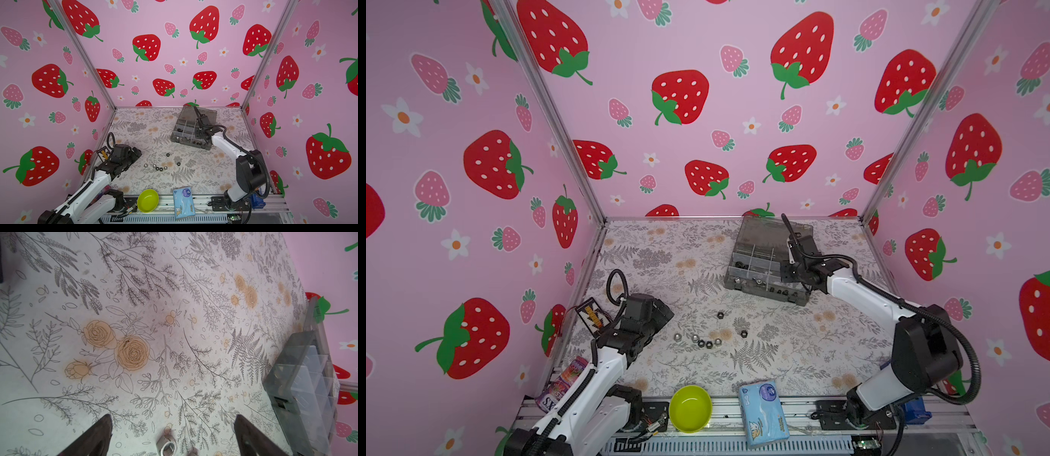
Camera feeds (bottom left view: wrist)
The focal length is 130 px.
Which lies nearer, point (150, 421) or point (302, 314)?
point (150, 421)

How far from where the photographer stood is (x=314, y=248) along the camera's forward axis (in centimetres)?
35.0

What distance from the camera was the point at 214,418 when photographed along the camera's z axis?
0.21 m

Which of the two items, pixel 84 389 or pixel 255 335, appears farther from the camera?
pixel 255 335

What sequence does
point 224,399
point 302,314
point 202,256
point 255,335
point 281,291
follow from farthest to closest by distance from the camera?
point 302,314 > point 281,291 > point 255,335 > point 224,399 > point 202,256

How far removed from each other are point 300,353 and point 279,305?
0.12 m

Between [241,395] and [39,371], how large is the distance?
11.66 inches

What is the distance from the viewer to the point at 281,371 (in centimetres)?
27.8

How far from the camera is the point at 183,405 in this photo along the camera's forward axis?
0.19 m

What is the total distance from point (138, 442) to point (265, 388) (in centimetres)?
28.2

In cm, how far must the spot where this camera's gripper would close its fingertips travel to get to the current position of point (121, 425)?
8.6

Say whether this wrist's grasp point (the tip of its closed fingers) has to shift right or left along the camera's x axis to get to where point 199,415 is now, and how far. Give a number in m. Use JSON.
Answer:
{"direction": "right", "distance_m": 0.041}

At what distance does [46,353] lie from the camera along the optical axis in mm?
117

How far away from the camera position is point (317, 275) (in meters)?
0.39

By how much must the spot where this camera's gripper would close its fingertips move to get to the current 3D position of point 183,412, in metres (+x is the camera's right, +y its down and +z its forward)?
(0.015, 0.036, 0.092)

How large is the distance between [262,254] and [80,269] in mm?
365

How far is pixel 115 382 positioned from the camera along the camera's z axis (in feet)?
0.47

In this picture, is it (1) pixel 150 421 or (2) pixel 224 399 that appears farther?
(2) pixel 224 399

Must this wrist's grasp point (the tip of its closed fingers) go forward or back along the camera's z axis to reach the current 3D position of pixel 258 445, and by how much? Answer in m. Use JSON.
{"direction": "back", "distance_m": 0.027}

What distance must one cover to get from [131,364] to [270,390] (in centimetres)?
30.1

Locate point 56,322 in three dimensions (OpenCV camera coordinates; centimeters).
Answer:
(-11.3, -2.5, 12.0)

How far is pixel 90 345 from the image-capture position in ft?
0.43

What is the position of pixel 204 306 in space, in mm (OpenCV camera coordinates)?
(50, -65, 207)

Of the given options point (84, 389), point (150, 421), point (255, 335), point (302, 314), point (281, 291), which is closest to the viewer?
point (84, 389)

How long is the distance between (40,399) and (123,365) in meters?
0.07

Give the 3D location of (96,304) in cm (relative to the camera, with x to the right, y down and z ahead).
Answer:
(-8.4, -4.5, 13.5)

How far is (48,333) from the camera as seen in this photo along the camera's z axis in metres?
0.12
